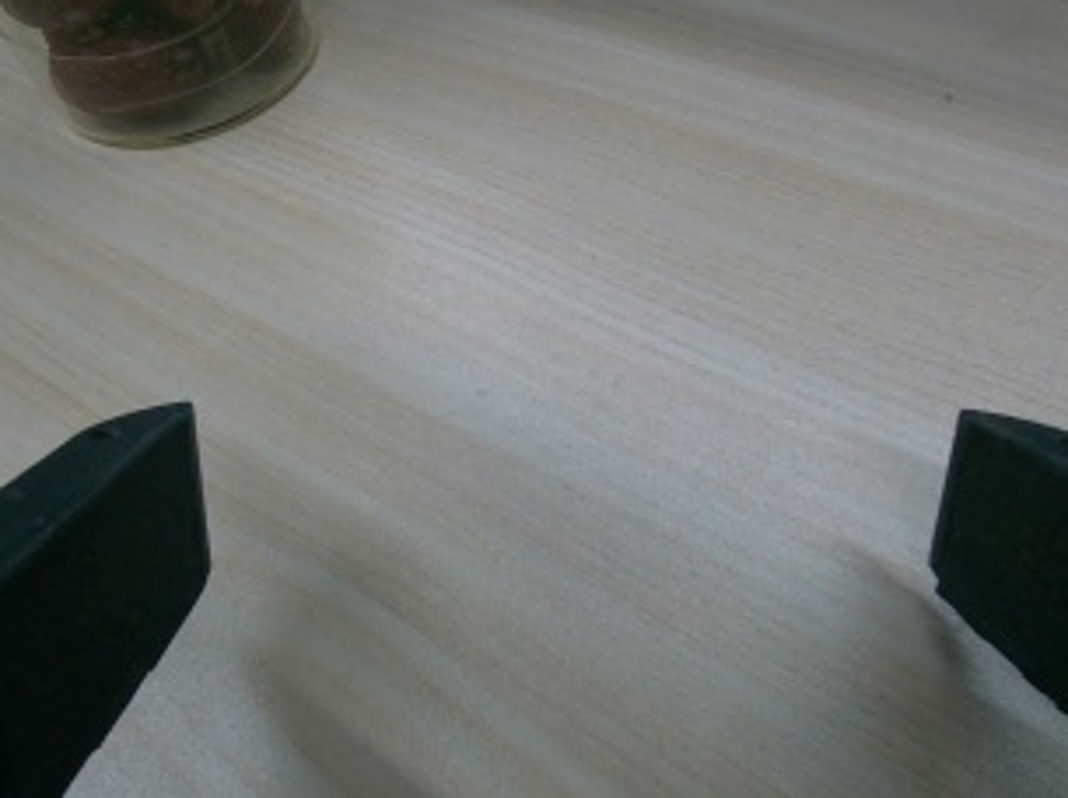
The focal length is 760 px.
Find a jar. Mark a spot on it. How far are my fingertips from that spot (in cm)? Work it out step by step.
Where the fingertips would meet: pixel (559, 421), depth ~ 11.2 cm
Jar: pixel (162, 40), depth ~ 14.9 cm
Ahead = object depth - fingertip depth = 14.9 - 11.2 = 3.7 cm
Right of the fingertips ~ -7.5 cm
Down from the fingertips ~ -7.3 cm
Total distance = sqrt(ahead**2 + right**2 + down**2) = sqrt(3.7**2 + (-7.5)**2 + (-7.3)**2) = 11.1 cm
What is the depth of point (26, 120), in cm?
17.8
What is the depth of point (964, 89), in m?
0.152
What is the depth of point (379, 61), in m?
0.176
